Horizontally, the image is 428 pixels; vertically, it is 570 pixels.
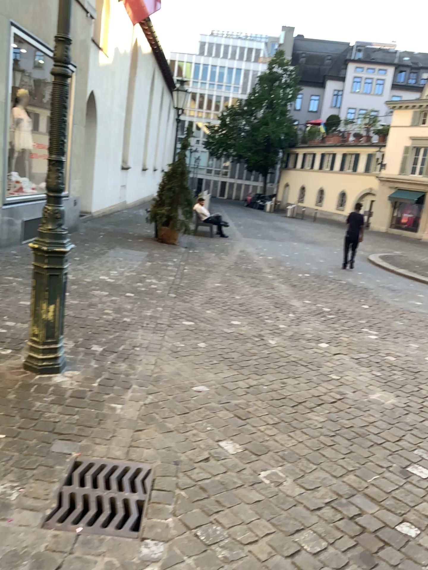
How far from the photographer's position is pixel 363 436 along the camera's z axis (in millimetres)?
2859

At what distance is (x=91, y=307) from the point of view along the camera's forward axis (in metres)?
4.81

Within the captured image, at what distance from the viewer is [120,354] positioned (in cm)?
365

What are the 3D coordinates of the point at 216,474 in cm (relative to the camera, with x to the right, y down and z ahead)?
(1, 92, 224)

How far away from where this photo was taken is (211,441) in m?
2.55

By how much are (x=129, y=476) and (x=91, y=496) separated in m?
0.20

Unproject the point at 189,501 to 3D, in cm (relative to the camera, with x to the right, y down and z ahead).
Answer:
(-10, 94, 201)

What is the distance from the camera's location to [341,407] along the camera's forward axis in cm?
324

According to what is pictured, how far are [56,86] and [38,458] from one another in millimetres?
2091

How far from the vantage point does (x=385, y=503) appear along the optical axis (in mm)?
2221

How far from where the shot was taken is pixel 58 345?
11.2ft

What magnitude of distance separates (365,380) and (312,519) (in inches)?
78.7

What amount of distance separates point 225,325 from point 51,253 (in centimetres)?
233

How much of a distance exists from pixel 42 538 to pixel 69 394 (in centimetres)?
118

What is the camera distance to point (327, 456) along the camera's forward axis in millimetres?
2564

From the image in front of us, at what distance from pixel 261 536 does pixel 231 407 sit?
1174 mm

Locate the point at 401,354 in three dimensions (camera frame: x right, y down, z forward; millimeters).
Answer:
(1862, 746, 4730)

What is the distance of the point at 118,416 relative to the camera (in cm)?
266
